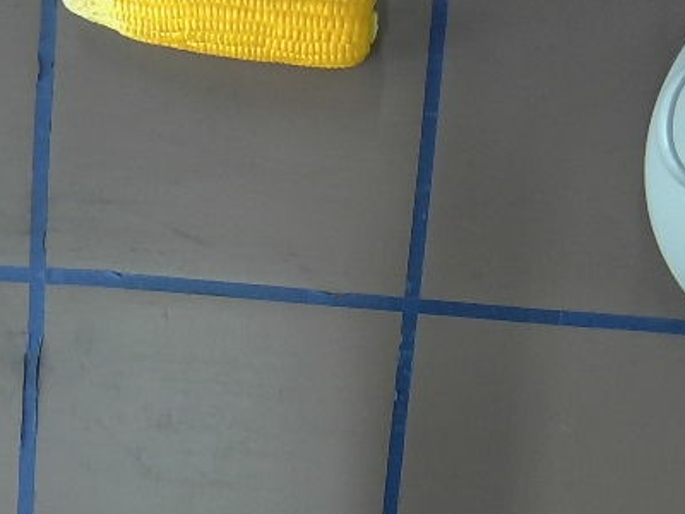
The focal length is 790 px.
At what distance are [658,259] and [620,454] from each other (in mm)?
131

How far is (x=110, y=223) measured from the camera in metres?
0.503

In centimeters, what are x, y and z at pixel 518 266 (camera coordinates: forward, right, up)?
(51.2, 11.3, -0.6)

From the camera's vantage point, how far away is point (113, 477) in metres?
0.512

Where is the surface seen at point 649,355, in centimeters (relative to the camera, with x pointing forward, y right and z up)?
(51.8, 20.1, -6.5)

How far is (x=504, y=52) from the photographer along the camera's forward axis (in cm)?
50.5

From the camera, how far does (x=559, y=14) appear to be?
50.5 cm

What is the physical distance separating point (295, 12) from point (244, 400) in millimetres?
240

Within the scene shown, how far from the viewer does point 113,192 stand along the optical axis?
502 millimetres

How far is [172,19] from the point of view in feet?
1.505

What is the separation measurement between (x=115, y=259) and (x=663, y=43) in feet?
1.218

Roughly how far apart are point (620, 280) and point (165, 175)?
0.983 feet

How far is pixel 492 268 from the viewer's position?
0.512m

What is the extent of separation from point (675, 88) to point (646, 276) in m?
0.166

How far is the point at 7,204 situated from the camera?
50.0 cm

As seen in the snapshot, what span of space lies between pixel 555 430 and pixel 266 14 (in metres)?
0.318

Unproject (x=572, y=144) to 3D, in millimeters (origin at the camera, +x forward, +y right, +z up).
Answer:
(509, 146, 71)

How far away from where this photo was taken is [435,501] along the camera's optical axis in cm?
51.9
